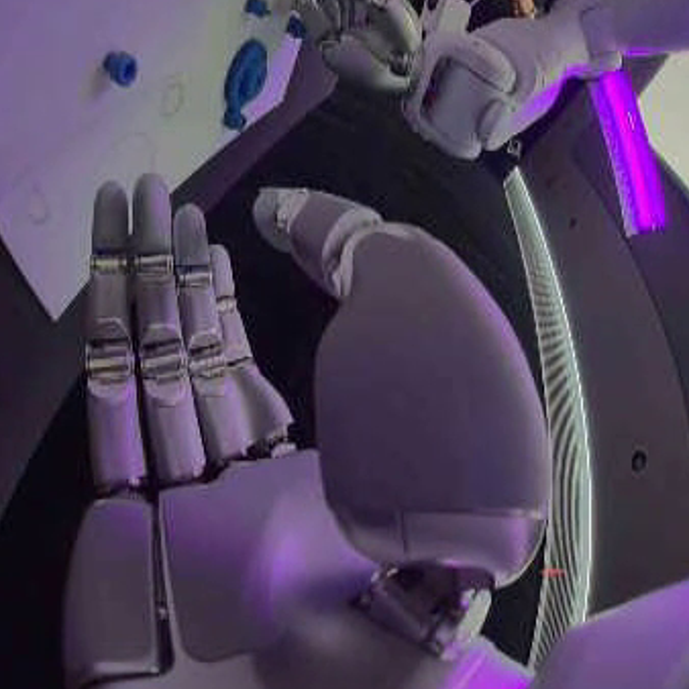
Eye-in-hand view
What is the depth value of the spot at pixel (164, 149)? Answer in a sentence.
In this image, the depth of the spot at pixel (164, 149) is roughly 0.164 m.
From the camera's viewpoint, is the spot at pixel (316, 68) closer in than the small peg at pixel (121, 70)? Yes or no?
No
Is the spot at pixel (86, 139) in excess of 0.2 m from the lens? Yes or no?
No
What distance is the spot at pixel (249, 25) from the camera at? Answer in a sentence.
Relative to the camera, the spot at pixel (249, 25) sits at a depth of 0.164 m.
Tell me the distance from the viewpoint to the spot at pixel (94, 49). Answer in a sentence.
The spot at pixel (94, 49) sits 0.057 m from the camera.
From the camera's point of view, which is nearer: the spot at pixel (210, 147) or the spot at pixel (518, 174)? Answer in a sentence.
Of the spot at pixel (210, 147) and the spot at pixel (518, 174), nearest the camera position is the spot at pixel (210, 147).
